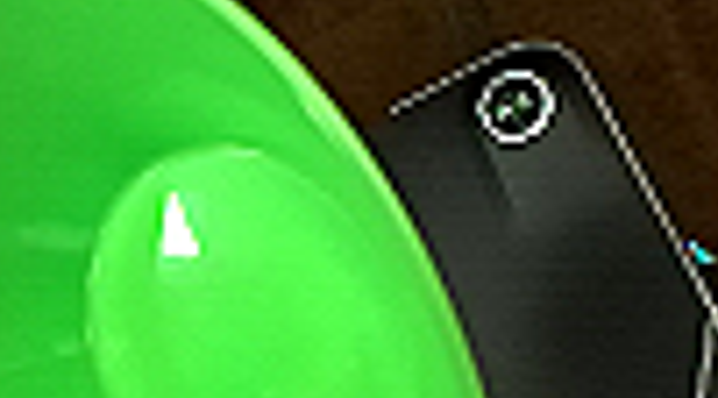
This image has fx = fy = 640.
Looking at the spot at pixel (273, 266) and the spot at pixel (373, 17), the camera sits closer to the spot at pixel (273, 266).
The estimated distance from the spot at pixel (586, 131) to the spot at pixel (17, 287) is 38.9 cm.
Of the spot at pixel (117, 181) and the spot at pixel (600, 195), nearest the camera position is the spot at pixel (117, 181).
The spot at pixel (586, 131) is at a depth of 46.3 cm.
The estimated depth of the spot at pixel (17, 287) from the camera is 18.4 cm.
